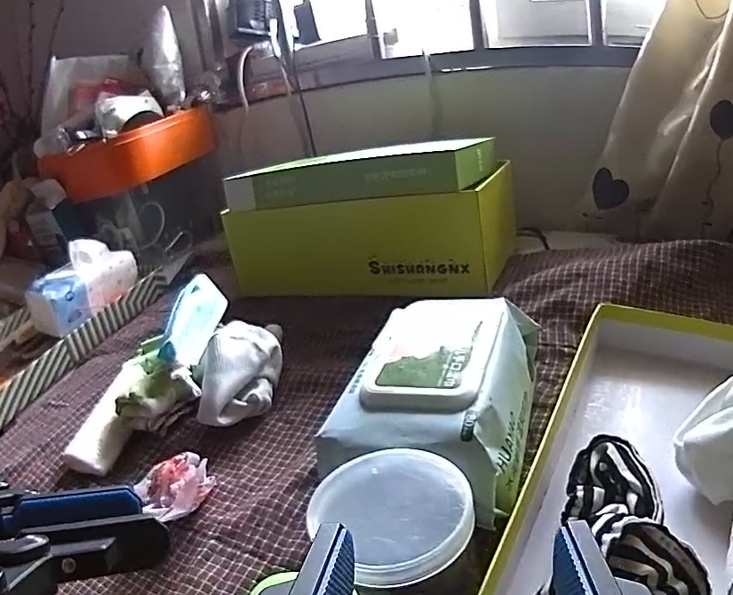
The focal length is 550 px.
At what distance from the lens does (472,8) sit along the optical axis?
1.934 ft

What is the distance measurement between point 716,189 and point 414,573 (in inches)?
20.35

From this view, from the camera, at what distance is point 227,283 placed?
2.065ft

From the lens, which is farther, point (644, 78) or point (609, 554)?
point (644, 78)

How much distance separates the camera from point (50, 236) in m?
0.78

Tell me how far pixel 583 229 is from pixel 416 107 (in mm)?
256

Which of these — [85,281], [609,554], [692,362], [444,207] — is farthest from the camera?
[85,281]

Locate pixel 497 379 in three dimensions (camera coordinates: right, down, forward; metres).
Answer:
(0.068, 0.042, 0.277)

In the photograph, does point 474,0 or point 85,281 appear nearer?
point 474,0

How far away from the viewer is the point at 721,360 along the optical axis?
0.32m

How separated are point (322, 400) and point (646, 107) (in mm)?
451

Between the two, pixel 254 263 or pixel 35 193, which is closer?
pixel 254 263

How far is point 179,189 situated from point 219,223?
9.7 centimetres

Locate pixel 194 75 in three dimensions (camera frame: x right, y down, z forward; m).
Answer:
(-0.279, -0.359, 0.793)

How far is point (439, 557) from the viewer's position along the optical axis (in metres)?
0.19

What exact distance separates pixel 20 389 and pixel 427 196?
18.08 inches

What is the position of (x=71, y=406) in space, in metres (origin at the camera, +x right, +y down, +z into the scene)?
(-0.285, 0.090, 0.463)

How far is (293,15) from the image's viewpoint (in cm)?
72.0

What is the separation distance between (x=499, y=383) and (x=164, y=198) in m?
0.67

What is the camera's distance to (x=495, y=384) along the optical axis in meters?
0.27

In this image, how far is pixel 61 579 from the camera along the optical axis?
0.447ft

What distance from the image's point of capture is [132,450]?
38.2 centimetres

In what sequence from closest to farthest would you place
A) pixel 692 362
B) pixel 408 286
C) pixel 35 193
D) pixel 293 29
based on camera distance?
pixel 692 362 < pixel 408 286 < pixel 293 29 < pixel 35 193
